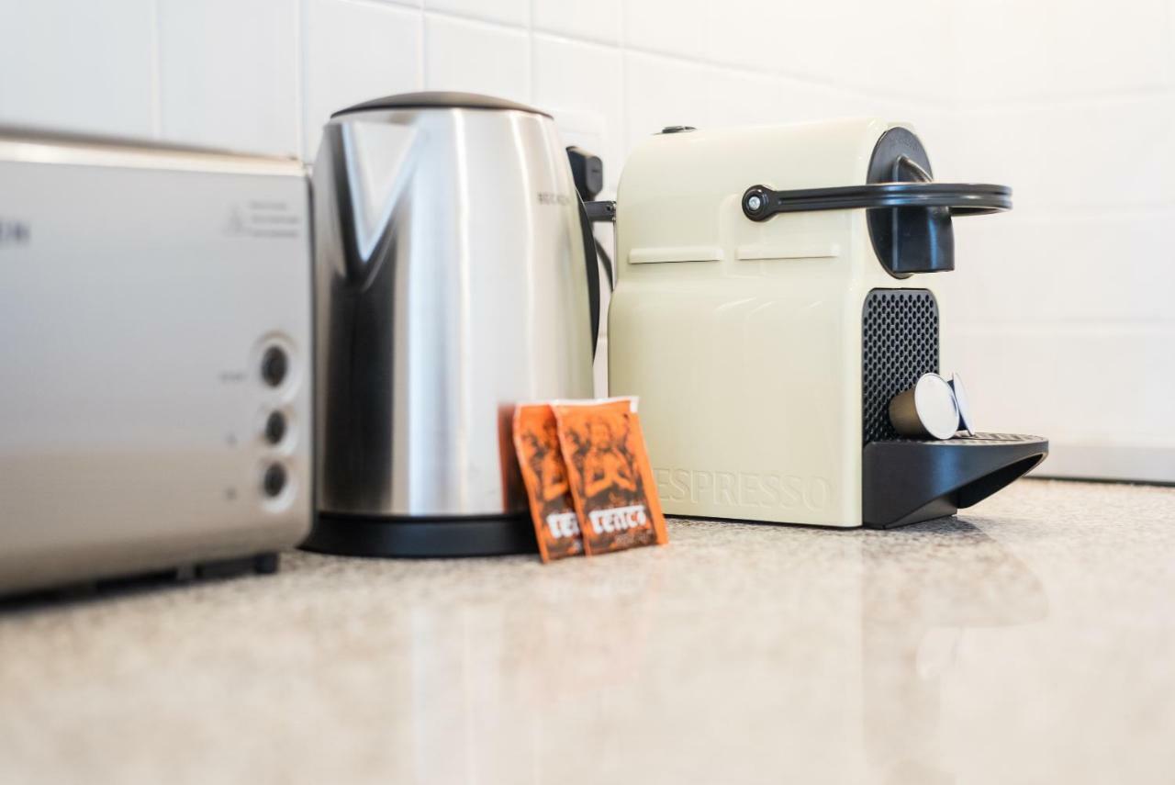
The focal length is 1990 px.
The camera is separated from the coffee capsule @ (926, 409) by 114 cm.
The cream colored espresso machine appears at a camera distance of 114 cm.
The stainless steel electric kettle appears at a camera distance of 103 cm.
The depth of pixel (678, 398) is 117 cm.
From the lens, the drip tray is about 112 cm away.
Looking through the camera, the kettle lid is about 104 cm away.
